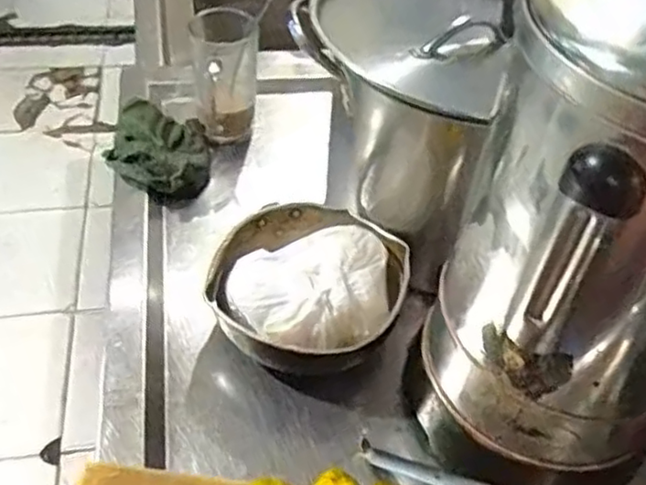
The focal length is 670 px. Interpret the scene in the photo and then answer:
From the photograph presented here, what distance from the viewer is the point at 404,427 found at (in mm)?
650

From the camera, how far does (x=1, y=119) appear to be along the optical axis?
7.237 feet

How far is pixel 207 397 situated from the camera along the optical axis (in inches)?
26.23

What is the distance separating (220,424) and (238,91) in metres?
0.479

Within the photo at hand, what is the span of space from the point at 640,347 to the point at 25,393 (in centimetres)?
151.2

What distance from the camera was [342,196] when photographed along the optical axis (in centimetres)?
77.7

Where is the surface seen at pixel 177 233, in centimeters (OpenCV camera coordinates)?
(-18.0, -1.1, 83.9)

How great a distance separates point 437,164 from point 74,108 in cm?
191.8

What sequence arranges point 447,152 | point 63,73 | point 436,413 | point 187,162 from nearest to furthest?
point 436,413
point 447,152
point 187,162
point 63,73

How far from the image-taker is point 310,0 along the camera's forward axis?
70.3 centimetres

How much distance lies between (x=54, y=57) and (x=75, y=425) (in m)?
1.636

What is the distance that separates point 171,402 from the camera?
2.119 feet

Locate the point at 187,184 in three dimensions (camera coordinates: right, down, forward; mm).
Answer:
(-170, -73, 844)

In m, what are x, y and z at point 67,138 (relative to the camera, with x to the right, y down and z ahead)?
(-0.854, -0.347, 2.254)

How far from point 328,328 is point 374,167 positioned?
0.667 feet

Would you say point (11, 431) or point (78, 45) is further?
point (78, 45)

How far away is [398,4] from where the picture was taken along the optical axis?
77.4cm

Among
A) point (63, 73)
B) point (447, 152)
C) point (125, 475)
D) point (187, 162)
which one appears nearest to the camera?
point (125, 475)

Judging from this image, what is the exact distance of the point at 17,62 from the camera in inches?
98.88

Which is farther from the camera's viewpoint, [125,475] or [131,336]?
[131,336]

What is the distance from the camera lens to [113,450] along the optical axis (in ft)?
1.956

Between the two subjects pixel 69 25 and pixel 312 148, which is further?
pixel 69 25

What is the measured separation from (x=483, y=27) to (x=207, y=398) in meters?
0.460
